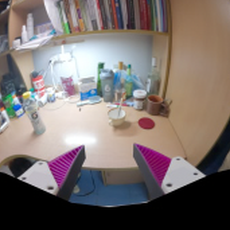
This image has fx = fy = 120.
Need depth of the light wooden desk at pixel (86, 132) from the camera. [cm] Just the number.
59.2
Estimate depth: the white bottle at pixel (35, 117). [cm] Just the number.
49.6
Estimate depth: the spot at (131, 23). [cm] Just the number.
46.6
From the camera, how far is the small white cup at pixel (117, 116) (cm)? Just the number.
64.7
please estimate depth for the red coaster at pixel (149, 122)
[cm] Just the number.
64.8
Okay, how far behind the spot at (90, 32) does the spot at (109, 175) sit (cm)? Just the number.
45.3
